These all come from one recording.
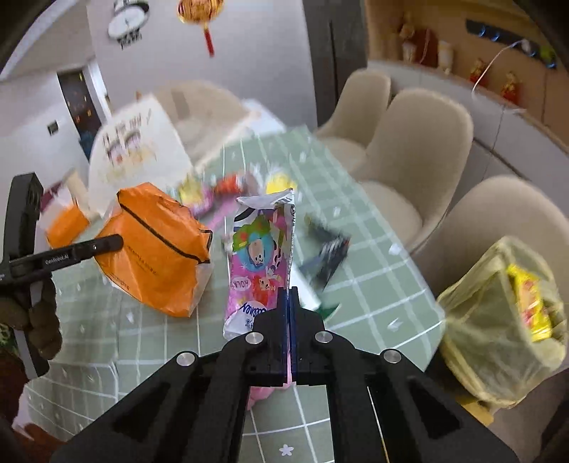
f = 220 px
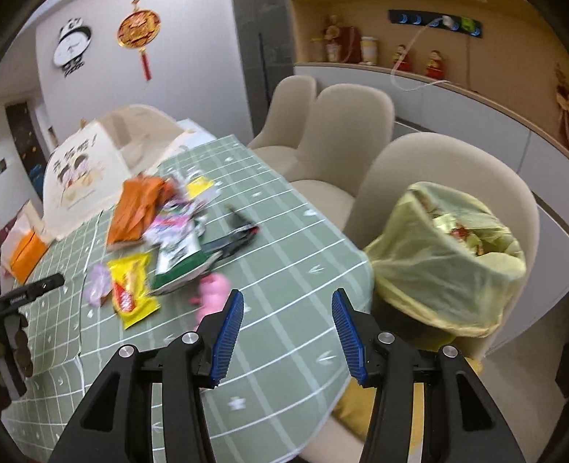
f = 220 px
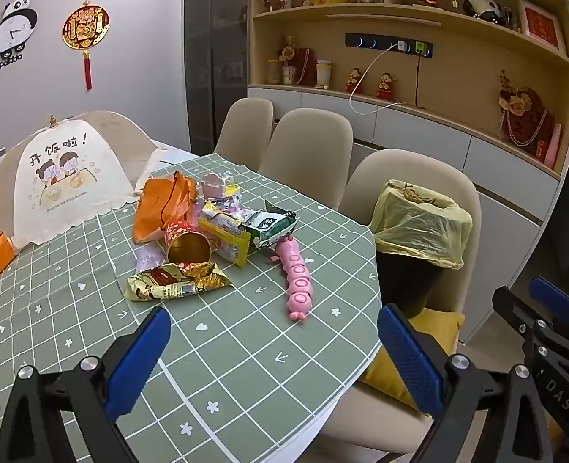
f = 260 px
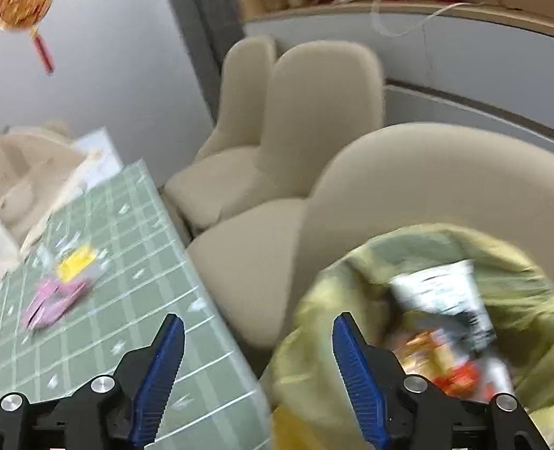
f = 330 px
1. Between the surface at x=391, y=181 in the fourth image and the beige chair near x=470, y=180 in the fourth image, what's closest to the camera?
The beige chair near x=470, y=180 in the fourth image is nearer.
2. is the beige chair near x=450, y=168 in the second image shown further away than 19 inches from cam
No.
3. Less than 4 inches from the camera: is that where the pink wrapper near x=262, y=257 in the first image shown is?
No.
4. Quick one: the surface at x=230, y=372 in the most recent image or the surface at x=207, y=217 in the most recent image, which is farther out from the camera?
Probably the surface at x=207, y=217 in the most recent image.
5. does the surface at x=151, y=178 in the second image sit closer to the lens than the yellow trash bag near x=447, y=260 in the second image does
No.
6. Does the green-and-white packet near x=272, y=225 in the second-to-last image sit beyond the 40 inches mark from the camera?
No.
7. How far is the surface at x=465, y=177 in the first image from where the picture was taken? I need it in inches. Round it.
Depth: 24 inches.
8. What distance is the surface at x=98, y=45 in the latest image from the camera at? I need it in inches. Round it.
Around 60 inches.
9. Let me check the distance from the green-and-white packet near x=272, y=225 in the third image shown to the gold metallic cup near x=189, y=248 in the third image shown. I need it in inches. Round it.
I get 5 inches.
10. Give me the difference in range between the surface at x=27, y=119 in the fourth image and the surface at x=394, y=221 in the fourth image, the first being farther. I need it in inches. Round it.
Depth difference is 46 inches.
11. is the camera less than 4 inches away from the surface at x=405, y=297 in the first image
No.
